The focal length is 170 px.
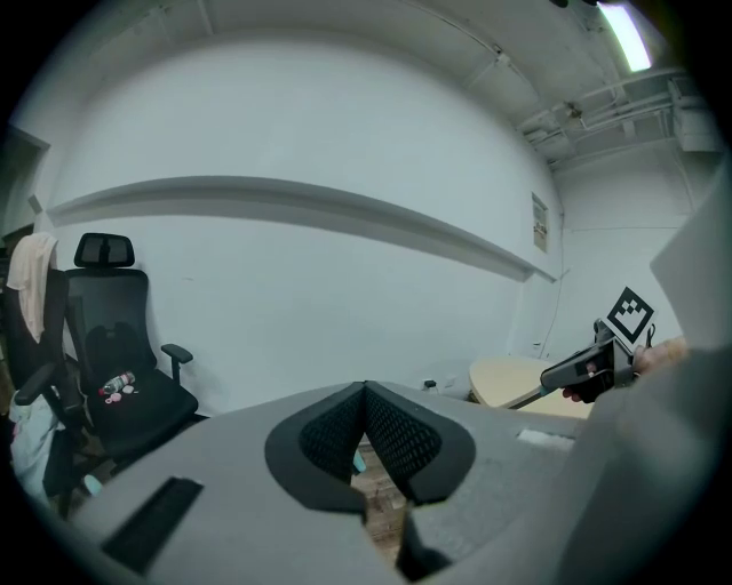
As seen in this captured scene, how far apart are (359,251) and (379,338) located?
1.733 feet

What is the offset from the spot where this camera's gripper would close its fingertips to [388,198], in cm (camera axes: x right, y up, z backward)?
(10.2, 52.5, -67.7)

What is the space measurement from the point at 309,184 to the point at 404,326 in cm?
94.3

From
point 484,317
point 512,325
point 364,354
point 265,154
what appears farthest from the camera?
point 512,325

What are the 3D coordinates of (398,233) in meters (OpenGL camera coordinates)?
(0.194, 0.357, -0.988)

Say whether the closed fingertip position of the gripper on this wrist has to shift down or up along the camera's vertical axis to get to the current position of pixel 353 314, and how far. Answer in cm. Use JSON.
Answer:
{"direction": "down", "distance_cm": 6.7}

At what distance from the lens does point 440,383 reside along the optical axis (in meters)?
1.25

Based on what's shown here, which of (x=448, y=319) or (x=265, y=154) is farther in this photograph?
(x=448, y=319)

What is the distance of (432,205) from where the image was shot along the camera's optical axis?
0.86 m

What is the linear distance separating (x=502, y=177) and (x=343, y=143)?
1.26 m

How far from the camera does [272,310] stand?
2.758 feet

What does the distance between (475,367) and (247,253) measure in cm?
130.4

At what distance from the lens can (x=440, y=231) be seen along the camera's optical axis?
1055 mm

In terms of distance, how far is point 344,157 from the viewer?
2.302ft

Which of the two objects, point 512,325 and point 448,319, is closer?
point 448,319

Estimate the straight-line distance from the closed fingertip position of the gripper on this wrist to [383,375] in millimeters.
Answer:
1091

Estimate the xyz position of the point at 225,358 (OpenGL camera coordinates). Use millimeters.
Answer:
(-789, -366, -788)

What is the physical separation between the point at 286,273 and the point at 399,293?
25.59 inches

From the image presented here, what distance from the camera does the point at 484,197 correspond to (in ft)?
3.18

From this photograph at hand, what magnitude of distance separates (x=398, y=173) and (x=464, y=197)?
0.47 m

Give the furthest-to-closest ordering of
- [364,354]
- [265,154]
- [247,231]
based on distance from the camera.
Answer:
[364,354] > [247,231] > [265,154]

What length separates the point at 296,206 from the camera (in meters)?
0.81

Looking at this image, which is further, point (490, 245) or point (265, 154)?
point (490, 245)

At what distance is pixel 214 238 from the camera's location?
0.71 metres

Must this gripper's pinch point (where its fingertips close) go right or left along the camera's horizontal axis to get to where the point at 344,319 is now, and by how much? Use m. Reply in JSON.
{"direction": "left", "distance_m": 0.126}

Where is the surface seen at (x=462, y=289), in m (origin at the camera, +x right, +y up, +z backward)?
(0.714, 0.029, -1.182)

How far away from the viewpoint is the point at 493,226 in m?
1.02
